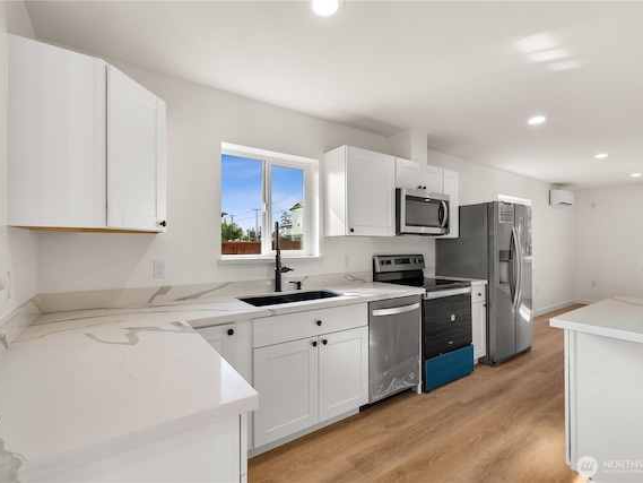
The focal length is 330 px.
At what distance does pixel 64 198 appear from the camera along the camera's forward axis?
1.37 metres

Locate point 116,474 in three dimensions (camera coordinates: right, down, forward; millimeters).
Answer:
(-421, 478, 673)

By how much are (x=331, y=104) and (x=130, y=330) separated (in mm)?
2104

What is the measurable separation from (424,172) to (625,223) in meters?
5.31

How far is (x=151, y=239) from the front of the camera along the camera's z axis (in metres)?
2.08

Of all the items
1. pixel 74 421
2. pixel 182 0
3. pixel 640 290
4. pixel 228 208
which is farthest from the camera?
pixel 640 290

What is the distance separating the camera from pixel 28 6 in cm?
154

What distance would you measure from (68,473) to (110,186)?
3.96ft

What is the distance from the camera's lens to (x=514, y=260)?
3.57 metres

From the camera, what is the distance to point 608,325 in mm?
1535

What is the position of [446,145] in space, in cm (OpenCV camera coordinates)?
(140, -107, 370)

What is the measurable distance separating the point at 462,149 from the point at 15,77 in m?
3.88

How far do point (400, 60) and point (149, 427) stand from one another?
7.01 feet

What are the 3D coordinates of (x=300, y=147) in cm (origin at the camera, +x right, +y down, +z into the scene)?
(-18, -79, 279)

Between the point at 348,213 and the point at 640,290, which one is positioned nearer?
the point at 348,213

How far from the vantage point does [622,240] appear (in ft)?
20.0

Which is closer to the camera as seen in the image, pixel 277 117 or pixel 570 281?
pixel 277 117

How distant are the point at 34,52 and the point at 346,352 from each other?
7.34 ft

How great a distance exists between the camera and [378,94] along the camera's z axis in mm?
2449

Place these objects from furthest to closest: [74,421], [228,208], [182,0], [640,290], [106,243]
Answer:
1. [640,290]
2. [228,208]
3. [106,243]
4. [182,0]
5. [74,421]

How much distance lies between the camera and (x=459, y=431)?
2.20m

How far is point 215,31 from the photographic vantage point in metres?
1.72
